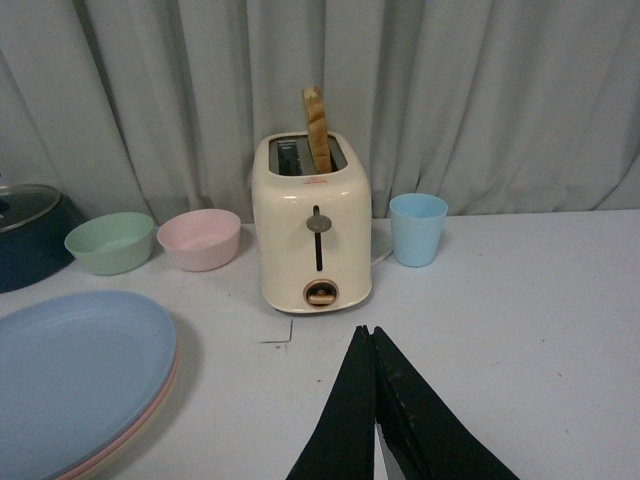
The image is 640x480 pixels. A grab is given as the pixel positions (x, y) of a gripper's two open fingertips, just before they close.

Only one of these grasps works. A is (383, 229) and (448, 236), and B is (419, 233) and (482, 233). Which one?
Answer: A

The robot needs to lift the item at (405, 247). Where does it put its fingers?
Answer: [[386, 233], [449, 233]]

